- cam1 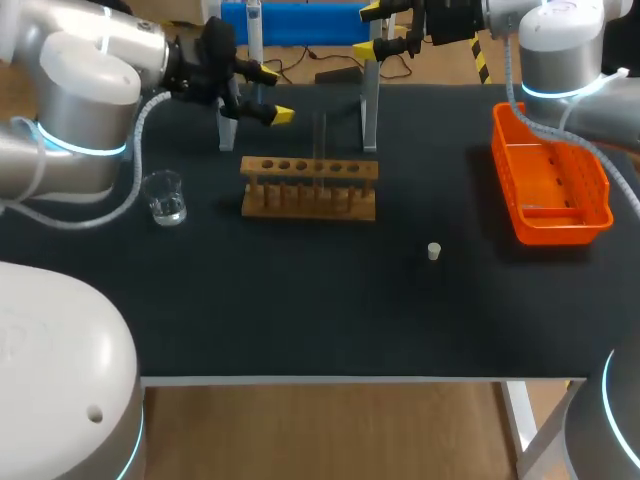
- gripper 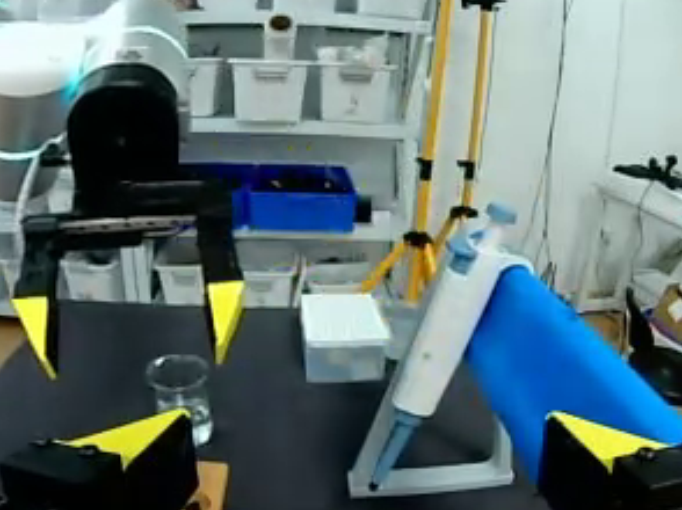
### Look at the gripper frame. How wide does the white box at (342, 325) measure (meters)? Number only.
0.108

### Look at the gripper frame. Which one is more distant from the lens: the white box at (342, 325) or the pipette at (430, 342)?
white box

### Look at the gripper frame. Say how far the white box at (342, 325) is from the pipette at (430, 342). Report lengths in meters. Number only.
0.335

